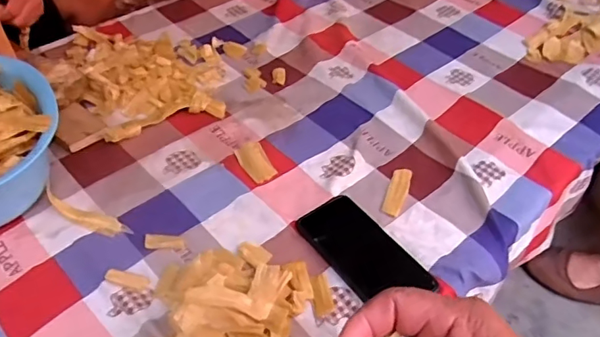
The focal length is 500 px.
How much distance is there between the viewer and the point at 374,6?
3.073ft

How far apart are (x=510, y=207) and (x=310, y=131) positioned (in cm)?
28.1

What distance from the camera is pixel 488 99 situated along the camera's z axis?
0.74 meters

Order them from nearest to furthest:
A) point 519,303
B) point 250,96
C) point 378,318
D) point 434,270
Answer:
point 378,318 < point 434,270 < point 250,96 < point 519,303

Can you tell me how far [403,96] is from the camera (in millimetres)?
743

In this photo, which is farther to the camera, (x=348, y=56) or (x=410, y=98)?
(x=348, y=56)

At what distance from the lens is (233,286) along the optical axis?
0.52m

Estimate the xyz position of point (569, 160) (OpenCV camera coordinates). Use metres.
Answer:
(0.354, -0.010, 0.659)

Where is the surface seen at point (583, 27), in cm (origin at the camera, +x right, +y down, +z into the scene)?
(48.0, -24.0, 84.6)

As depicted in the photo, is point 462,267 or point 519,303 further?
point 519,303

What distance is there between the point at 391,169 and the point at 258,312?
26.2 cm

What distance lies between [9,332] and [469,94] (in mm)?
659

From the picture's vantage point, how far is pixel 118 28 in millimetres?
893

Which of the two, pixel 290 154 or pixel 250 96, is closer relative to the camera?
pixel 290 154

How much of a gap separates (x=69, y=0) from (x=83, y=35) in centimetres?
14.1

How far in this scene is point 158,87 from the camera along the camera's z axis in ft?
2.52

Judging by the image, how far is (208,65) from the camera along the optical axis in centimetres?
81.1

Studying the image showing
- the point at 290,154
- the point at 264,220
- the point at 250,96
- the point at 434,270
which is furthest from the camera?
the point at 250,96

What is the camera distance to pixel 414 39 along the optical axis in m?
0.86

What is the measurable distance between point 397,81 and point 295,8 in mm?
275

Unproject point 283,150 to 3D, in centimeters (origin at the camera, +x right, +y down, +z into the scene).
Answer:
(-2.3, -2.4, 68.6)

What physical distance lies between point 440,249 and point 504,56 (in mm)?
412

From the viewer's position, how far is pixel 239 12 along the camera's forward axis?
3.079ft
